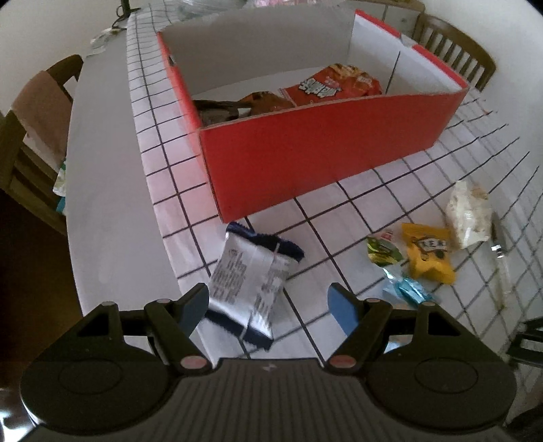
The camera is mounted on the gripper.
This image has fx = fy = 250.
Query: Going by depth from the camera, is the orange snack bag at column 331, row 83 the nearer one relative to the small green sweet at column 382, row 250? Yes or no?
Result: no
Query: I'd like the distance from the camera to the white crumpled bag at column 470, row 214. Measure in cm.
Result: It's 18.3 centimeters away.
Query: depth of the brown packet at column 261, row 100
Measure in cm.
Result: 22.1 centimeters from the camera.
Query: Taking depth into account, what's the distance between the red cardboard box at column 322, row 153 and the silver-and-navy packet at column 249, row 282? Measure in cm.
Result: Estimated: 10.9 centimeters.
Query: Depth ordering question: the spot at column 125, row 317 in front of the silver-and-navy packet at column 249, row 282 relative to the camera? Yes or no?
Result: yes
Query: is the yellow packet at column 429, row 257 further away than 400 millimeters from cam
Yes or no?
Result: no
